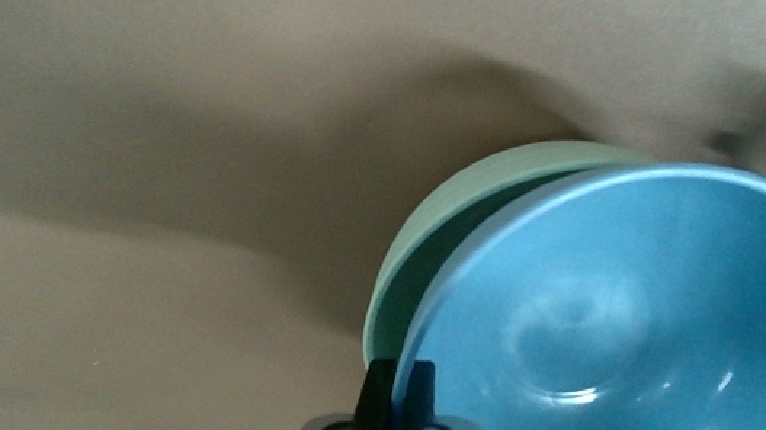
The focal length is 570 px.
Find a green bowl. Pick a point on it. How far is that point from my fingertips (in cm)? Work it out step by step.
Where the fingertips would meet: pixel (400, 413), depth ~ 16.4 cm
Green bowl: pixel (455, 209), depth ~ 15.6 cm
Forward = object depth - fingertip depth = 15.6 - 16.4 = -0.8 cm
Right of the fingertips ~ 1.6 cm
Down from the fingertips ~ -6.0 cm
Total distance = sqrt(forward**2 + right**2 + down**2) = sqrt((-0.8)**2 + 1.6**2 + (-6.0)**2) = 6.3 cm
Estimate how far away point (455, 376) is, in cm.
17.6
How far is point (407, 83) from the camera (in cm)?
19.3
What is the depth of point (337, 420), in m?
0.127
